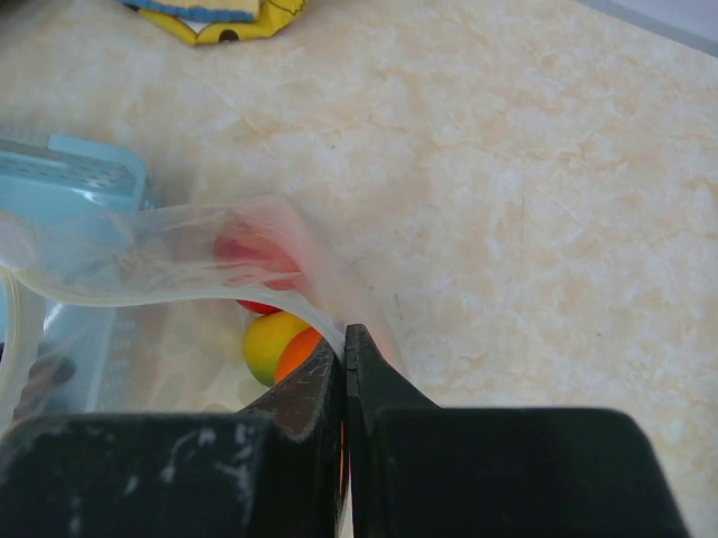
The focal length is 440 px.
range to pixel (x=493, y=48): 44.5 cm
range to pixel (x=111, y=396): 32.6 cm
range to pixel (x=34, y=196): 35.8 cm
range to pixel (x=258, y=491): 3.1 cm
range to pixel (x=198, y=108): 39.0 cm
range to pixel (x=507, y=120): 43.8 cm
